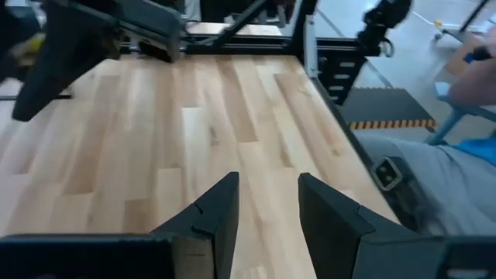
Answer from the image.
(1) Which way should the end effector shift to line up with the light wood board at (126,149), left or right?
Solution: left
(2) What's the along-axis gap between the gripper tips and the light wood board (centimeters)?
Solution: about 28.9 cm
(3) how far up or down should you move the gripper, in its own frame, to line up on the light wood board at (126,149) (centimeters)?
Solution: down 10.0 cm
